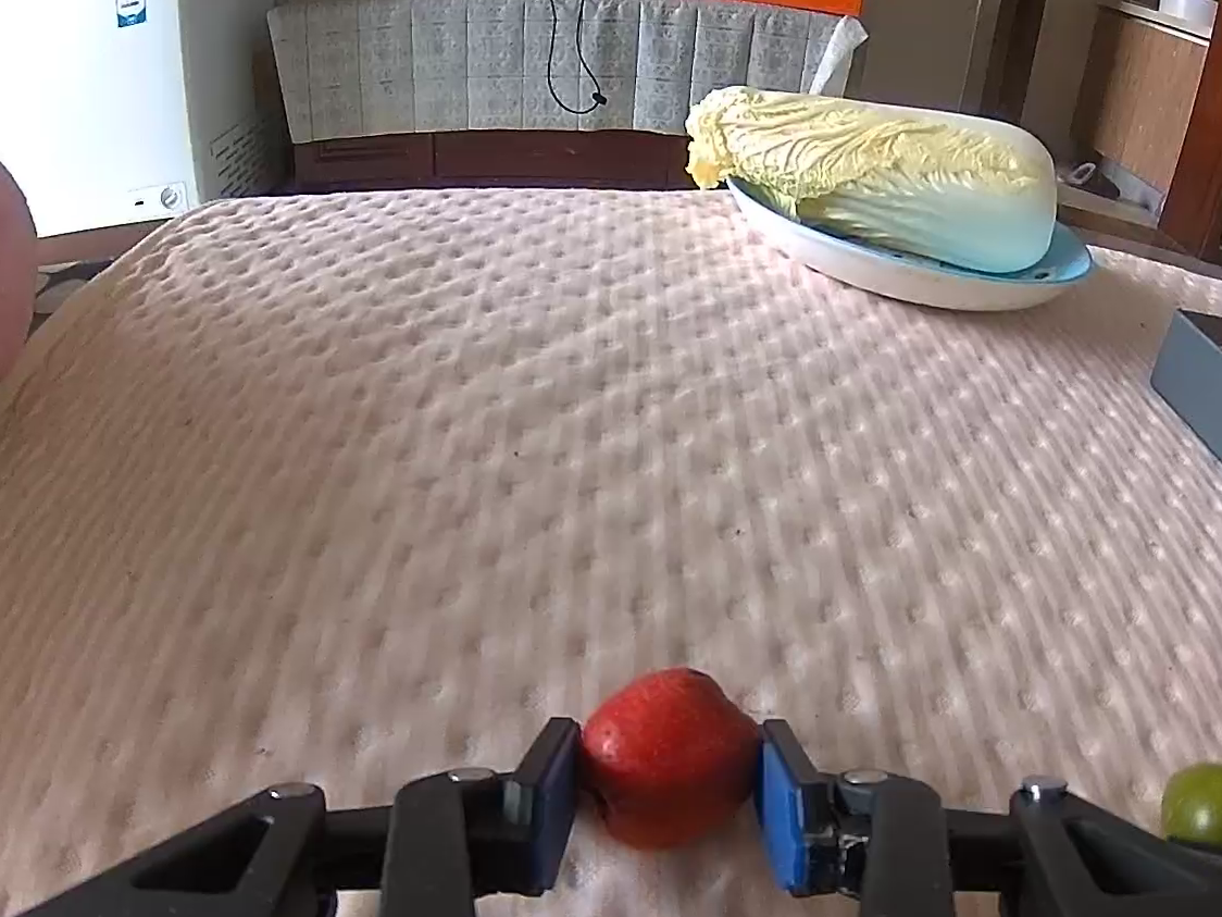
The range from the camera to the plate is 33 centimetres.
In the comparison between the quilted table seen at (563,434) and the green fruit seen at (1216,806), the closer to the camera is the green fruit.
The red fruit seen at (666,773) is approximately 3 centimetres in width.
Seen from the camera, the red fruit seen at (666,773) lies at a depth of 13 centimetres.
